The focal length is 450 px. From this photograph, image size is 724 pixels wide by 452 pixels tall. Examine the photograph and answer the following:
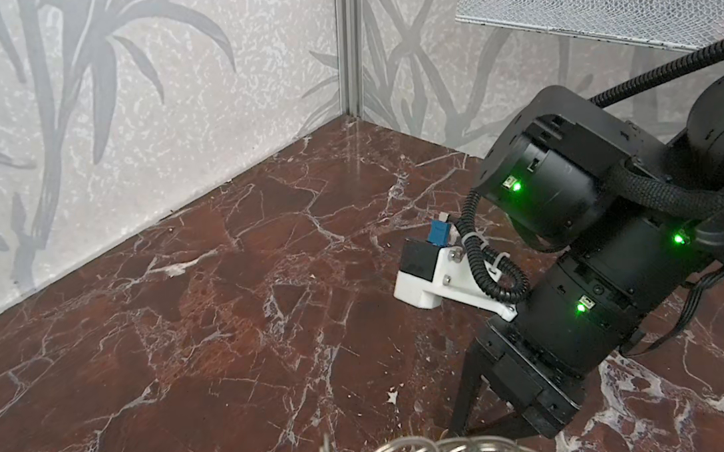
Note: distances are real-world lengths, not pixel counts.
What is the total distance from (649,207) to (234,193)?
52.1 cm

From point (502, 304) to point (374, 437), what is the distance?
0.15 metres

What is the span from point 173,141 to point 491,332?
519 mm

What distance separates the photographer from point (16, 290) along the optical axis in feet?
1.68

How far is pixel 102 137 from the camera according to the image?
0.54m

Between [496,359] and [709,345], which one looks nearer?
[496,359]

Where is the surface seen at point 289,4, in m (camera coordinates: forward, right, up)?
(0.711, -0.119, 0.331)

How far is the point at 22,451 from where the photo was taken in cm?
35.3

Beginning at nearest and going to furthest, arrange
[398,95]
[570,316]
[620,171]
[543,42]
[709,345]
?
[620,171], [570,316], [709,345], [543,42], [398,95]

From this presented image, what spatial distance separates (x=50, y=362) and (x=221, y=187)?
1.022 feet

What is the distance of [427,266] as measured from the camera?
1.099ft

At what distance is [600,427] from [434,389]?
0.13 m

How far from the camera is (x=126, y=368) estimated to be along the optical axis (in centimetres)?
41.6

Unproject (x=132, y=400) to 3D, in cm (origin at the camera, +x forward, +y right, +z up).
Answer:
(39.0, -20.9, -14.8)

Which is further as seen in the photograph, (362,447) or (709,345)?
(709,345)

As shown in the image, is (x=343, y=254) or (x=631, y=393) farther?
(x=343, y=254)

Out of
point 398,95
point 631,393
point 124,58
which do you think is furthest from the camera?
point 398,95

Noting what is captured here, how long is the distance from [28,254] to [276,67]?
43.9 cm

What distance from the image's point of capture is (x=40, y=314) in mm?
467

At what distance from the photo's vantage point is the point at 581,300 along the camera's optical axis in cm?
27.1

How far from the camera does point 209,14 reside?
0.61m

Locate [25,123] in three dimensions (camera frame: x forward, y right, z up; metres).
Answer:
(0.470, -0.374, 0.106)

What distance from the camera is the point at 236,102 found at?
0.69m
